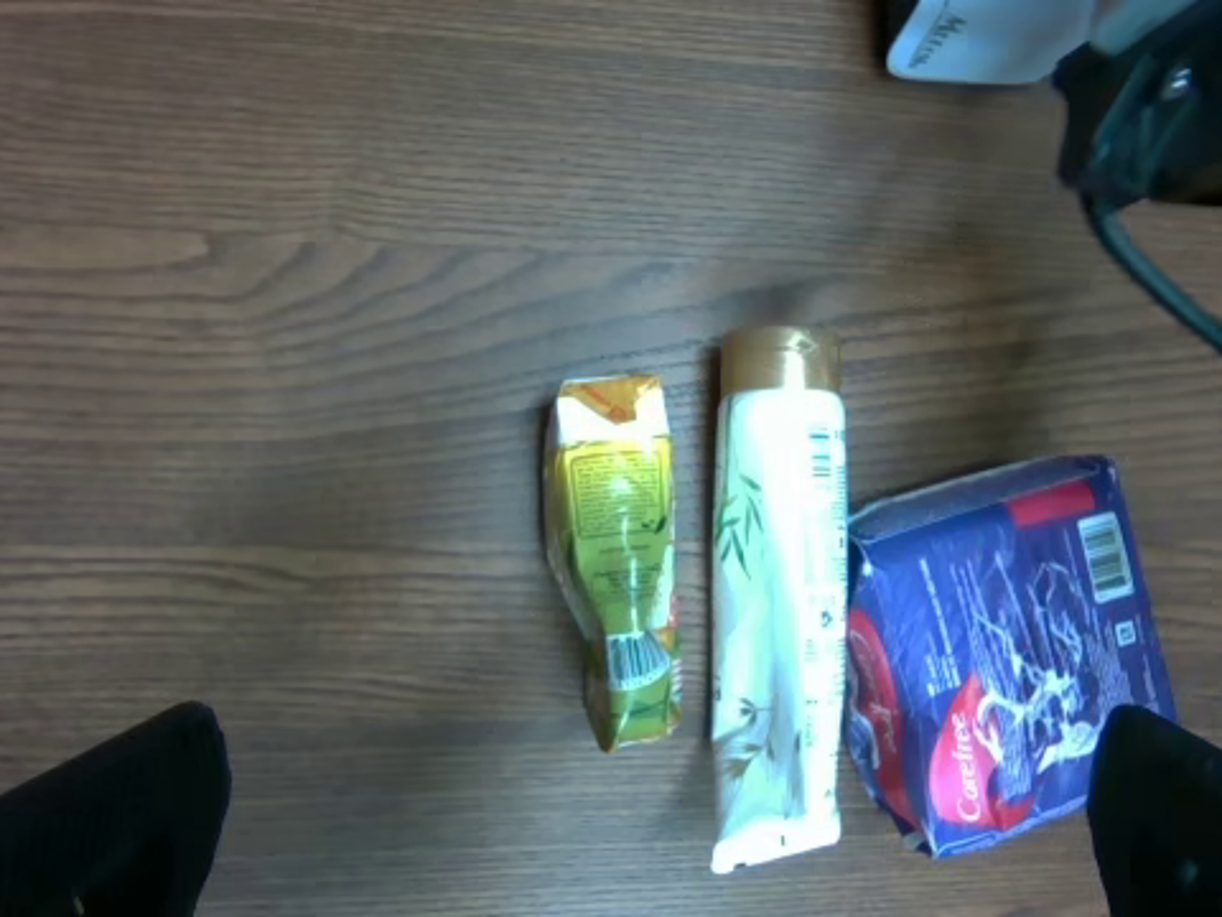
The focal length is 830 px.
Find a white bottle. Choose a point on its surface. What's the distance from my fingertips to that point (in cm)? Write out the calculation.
Where the fingertips would meet: pixel (635, 754), depth ≈ 9.5 cm
White bottle: pixel (780, 454), depth ≈ 30.7 cm
Ahead = object depth - fingertip depth = 30.7 - 9.5 = 21.2 cm
Right of the fingertips ≈ 5.1 cm
Down from the fingertips ≈ -3.6 cm
Distance = sqrt(ahead^2 + right^2 + down^2) = sqrt(21.2^2 + 5.1^2 + (-3.6)^2) = 22.1 cm
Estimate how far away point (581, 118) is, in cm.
35.3
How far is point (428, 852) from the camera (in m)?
0.33
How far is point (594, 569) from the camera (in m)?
0.29
